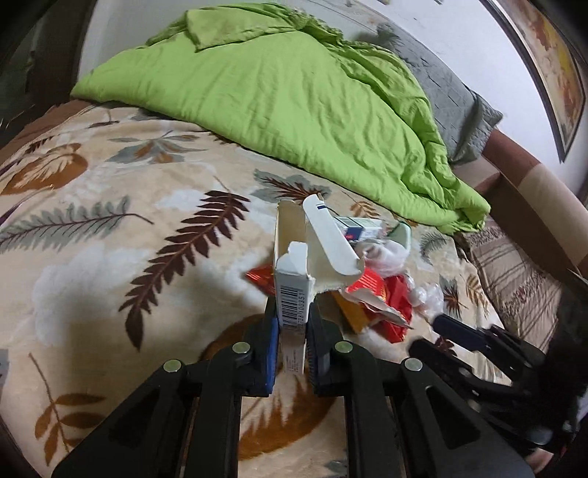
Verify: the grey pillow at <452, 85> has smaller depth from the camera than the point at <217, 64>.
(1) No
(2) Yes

1

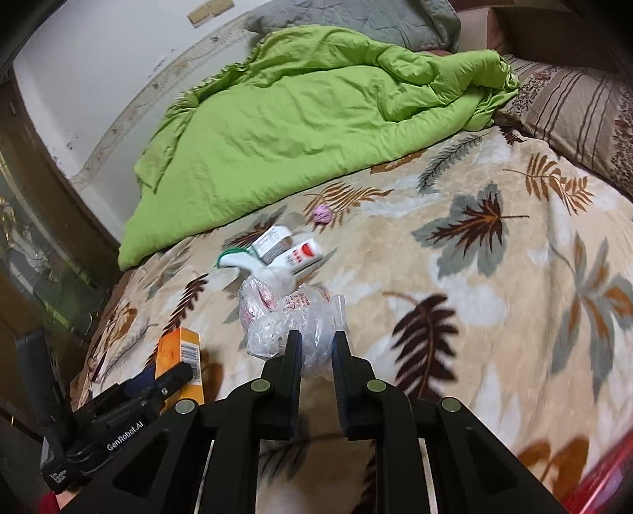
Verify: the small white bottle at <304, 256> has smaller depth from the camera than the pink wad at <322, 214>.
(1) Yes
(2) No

1

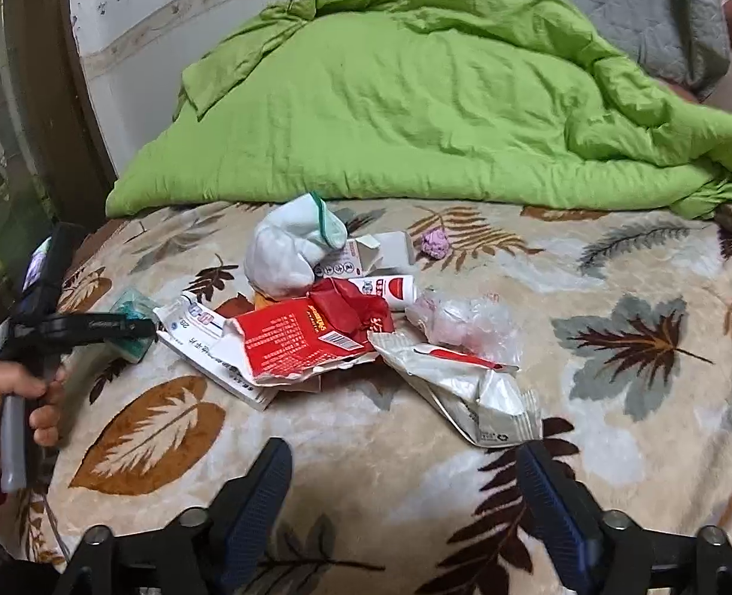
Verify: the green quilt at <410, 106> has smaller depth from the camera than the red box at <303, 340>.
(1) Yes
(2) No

2

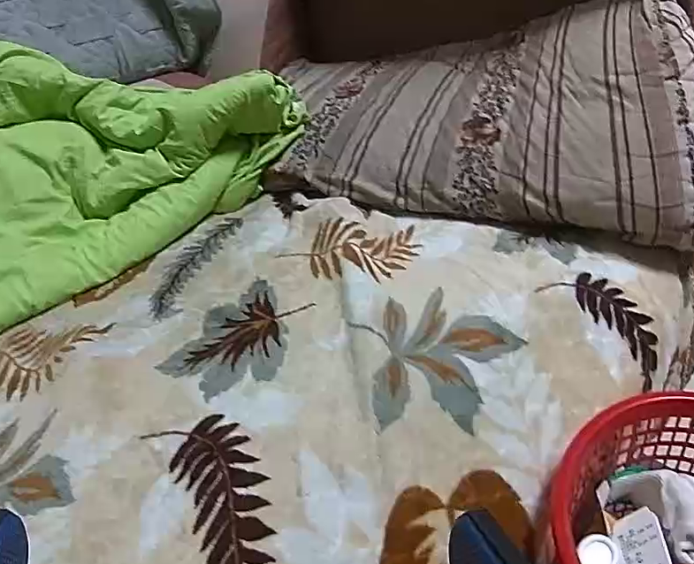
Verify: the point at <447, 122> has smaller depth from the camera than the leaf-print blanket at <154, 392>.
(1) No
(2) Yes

1

